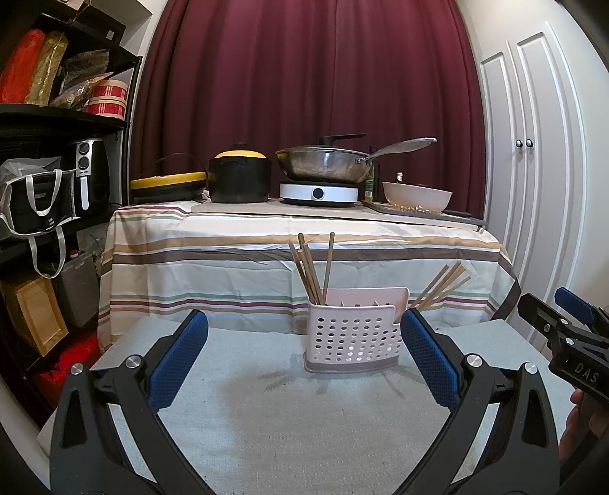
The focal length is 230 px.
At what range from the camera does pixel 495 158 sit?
2.763 feet

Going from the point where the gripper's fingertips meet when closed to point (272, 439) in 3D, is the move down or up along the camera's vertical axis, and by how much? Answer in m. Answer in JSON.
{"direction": "down", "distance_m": 0.229}

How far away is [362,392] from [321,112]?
41.40 inches

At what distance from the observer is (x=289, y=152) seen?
0.636 m

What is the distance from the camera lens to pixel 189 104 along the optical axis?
88.5cm

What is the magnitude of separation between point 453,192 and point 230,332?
1059 mm

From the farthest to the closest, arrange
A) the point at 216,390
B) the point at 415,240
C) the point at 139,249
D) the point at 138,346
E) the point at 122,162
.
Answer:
the point at 122,162 > the point at 139,249 > the point at 415,240 > the point at 138,346 > the point at 216,390

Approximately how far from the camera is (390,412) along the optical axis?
281 mm

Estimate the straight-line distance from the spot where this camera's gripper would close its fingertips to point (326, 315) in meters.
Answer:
0.231

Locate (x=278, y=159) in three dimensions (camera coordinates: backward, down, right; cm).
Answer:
(-68.9, -26.8, -8.1)

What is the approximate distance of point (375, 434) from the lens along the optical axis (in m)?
0.245

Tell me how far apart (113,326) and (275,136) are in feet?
3.254

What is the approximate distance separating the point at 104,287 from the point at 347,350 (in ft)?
2.446

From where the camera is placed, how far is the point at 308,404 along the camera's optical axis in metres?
0.307

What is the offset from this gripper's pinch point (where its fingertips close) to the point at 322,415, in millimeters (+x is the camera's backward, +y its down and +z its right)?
(-156, 219, 27)

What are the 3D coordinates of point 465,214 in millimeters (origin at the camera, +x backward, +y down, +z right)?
(-717, -117, 595)

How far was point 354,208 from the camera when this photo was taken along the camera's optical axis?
0.721 m

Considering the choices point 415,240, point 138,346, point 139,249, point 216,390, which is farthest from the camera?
point 139,249

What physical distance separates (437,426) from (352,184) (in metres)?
0.642

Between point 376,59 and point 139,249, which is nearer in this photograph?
point 139,249

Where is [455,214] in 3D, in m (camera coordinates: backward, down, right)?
(-0.728, -0.116, 0.551)

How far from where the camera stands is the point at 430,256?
54.4cm

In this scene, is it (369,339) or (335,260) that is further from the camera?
(335,260)

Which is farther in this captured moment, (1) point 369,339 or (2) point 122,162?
(2) point 122,162

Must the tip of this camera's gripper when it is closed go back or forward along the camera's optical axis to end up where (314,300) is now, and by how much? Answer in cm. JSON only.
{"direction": "forward", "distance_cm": 21.8}

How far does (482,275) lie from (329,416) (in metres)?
0.570

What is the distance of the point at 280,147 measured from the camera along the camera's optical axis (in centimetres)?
98.1
